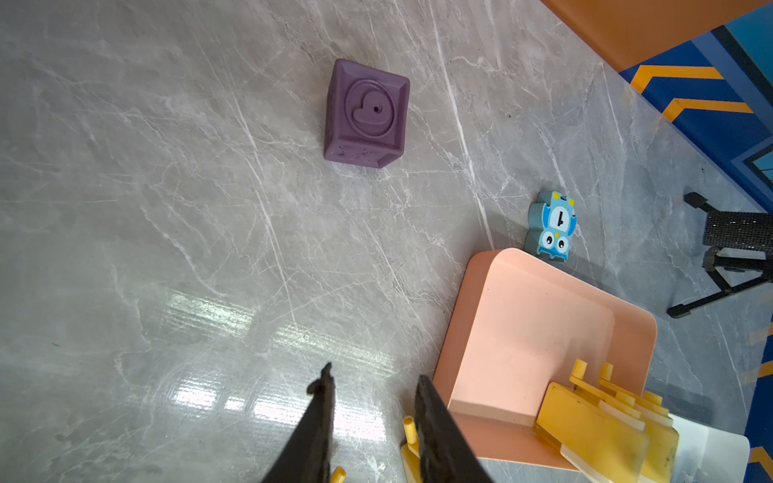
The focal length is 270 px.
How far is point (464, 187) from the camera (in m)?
0.285
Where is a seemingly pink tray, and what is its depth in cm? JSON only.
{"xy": [532, 319], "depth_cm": 31.9}
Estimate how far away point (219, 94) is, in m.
0.212
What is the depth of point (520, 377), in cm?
31.7
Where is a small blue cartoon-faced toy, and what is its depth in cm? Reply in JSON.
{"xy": [551, 213], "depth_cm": 30.1}
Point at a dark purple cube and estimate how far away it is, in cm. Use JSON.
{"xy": [366, 93], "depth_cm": 19.6}
